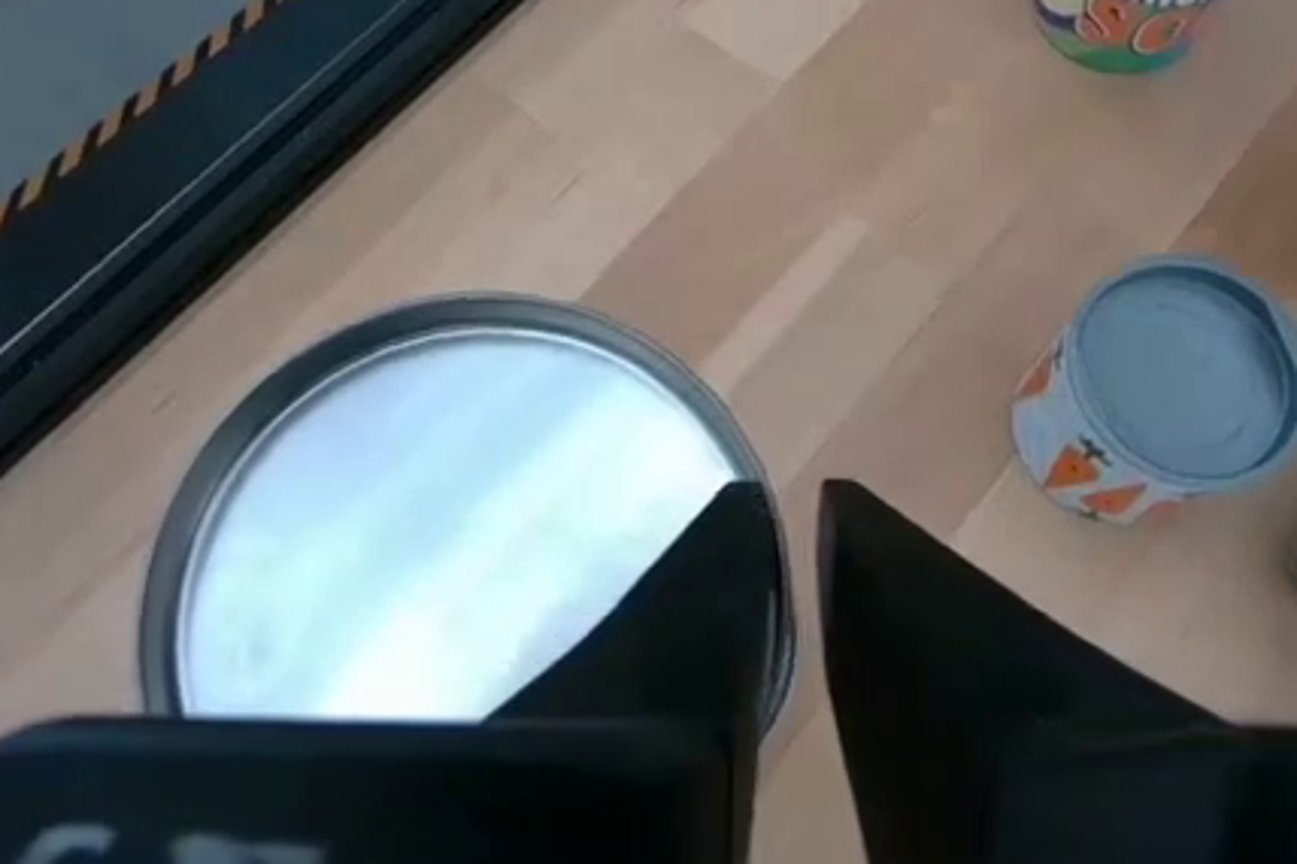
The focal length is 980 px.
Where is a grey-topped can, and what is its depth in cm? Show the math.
Location: (1165, 395)
Opposite edges: (1118, 273), (1196, 496)
Size in the image = sqrt((1196 - 1118)^2 + (496 - 273)^2) = 236 px
Actual size: about 6.4 cm
Depth = focal length * actual size / size in the image = 980 * 6.4 / 236 = 26.6 cm
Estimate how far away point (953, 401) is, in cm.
31.8
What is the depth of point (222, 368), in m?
0.33
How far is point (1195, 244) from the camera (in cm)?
33.5
